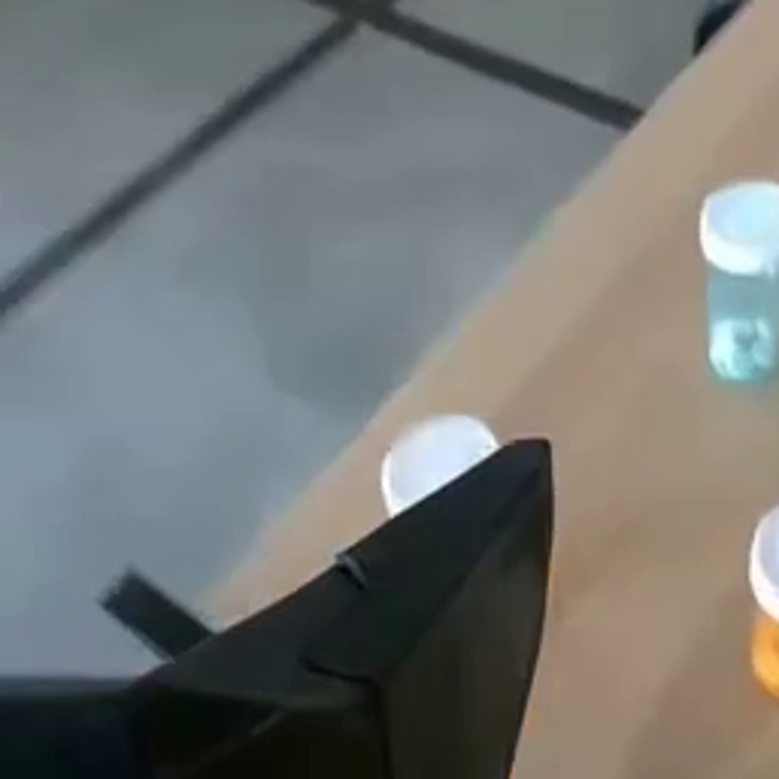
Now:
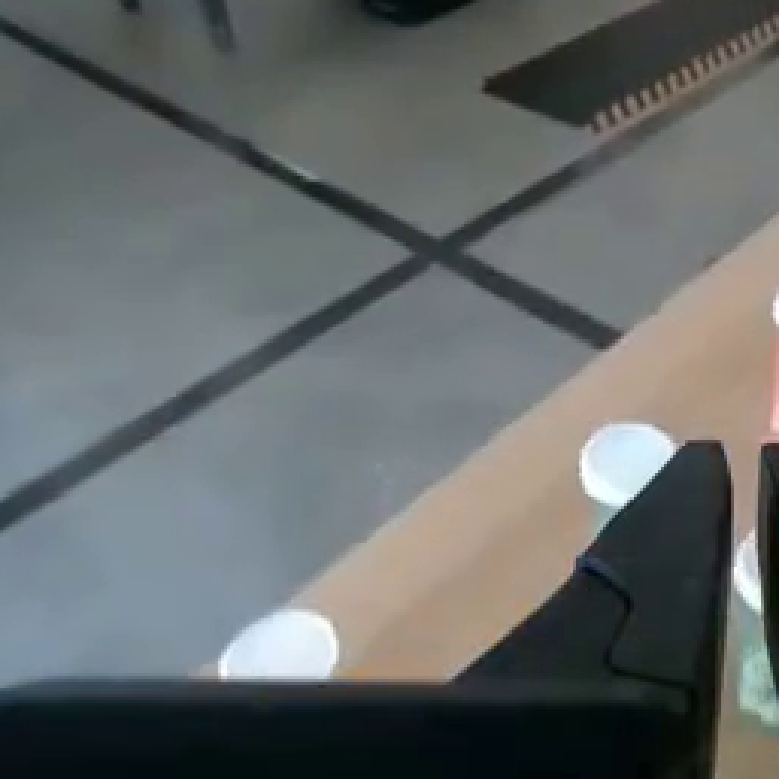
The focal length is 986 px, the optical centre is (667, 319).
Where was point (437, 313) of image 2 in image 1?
[378, 80]
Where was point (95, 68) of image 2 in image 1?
out of view
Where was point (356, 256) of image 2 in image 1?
[276, 23]
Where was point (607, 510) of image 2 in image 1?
[733, 278]
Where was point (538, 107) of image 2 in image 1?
out of view
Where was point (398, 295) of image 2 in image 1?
[331, 63]
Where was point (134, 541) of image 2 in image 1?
[109, 346]
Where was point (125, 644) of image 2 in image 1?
[125, 445]
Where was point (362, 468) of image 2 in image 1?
[327, 249]
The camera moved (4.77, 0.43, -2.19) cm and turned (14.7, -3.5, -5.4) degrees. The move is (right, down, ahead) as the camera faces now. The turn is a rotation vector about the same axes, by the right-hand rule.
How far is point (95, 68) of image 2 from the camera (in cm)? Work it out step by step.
Same point in image 1: out of view, so can't triangulate
Depth ≈ 302.3 cm
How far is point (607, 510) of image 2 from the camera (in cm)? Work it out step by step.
Same point in image 1: (733, 278)
Lens distortion: small
Corrected for the turn = (733, 278) rotated by (-14.7, 3.5, 5.4) degrees = (788, 544)
Disparity in x = 788 - 607 = 181 px
Pixels from centre = 788 - 667 = 121 px
Depth = (focal length · move right - pixels from centre · move ahead) / disparity = (986 · 4.77 - 121 · (-2.19)) / 181 = (4703.22 - (-264.99)) / 181 = 4968.21 / 181 = 27.4 cm
